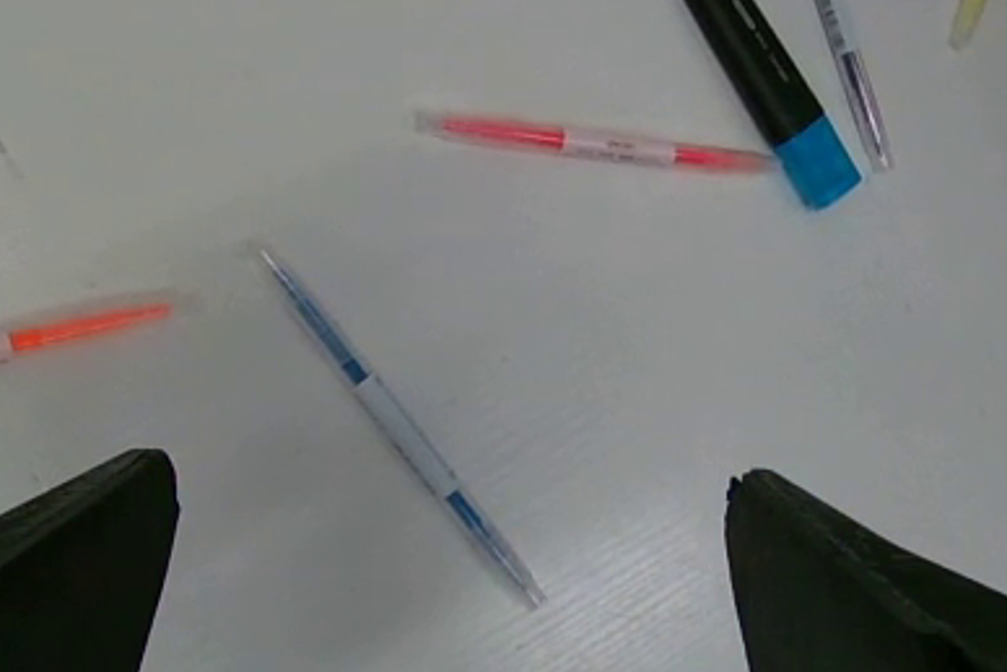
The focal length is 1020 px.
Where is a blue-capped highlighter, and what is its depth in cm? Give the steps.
Position in the image: (777, 94)
Endpoints: (743, 102), (798, 69)
Size in pixels = sqrt((798 - 743)^2 + (102 - 69)^2) = 64 px
Physical size ≈ 2.5 cm
Distance from the camera = focal length * physical size / size in pixels = 1020 * 2.5 / 64 = 39.8 cm
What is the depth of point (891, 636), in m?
0.09
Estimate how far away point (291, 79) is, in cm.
33.1
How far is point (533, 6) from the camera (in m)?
0.37
